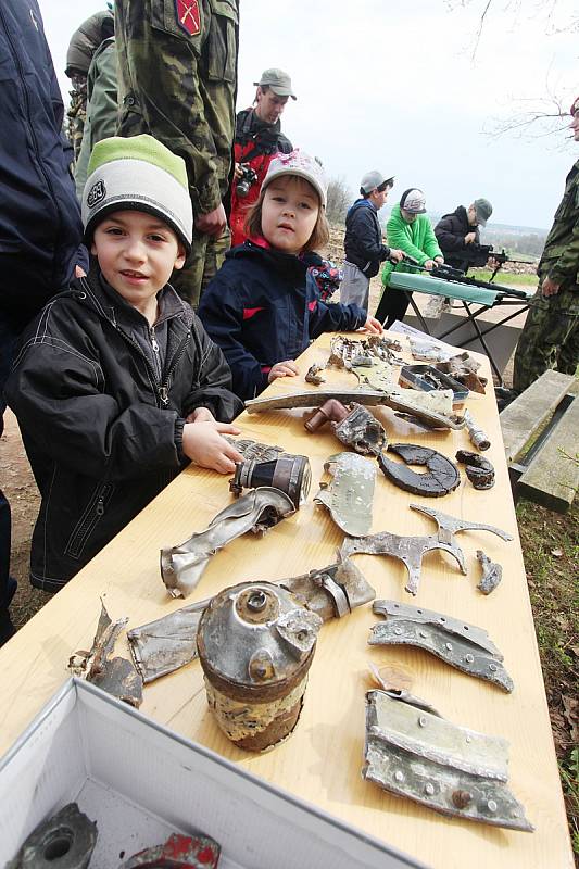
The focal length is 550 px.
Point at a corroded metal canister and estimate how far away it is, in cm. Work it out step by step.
Position in the image: (255, 660)
Edge pixels: (255, 750), (257, 582)
Apparent span = sqrt((257 - 255)^2 + (750 - 582)^2) = 168 px
Actual span: about 18.5 cm
Distance from the camera = focal length * actual span / apparent span = 550 * 18.5 / 168 = 60.6 cm
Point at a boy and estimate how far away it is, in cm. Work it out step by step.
Position in the image: (117, 366)
Edge pixels: (59, 588), (153, 141)
Apparent span = sqrt((153 - 59)^2 + (588 - 141)^2) = 457 px
Actual span: about 82.2 cm
Distance from the camera = focal length * actual span / apparent span = 550 * 82.2 / 457 = 98.9 cm
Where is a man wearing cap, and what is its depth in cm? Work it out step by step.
Position in the image: (257, 146)
Edge pixels: (231, 243), (277, 70)
Apparent span = sqrt((277 - 231)^2 + (243 - 70)^2) = 179 px
Actual span: about 76.1 cm
Distance from the camera = focal length * actual span / apparent span = 550 * 76.1 / 179 = 233.8 cm
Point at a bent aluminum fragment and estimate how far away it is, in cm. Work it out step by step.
Position in the image: (365, 398)
Edge pixels: (246, 402), (463, 419)
Apparent span = sqrt((463 - 246)^2 + (419 - 402)^2) = 218 px
Actual span: about 47.3 cm
Distance from the camera = focal length * actual span / apparent span = 550 * 47.3 / 218 = 119.3 cm
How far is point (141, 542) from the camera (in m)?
0.835
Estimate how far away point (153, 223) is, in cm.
100.3
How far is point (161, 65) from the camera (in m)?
1.327
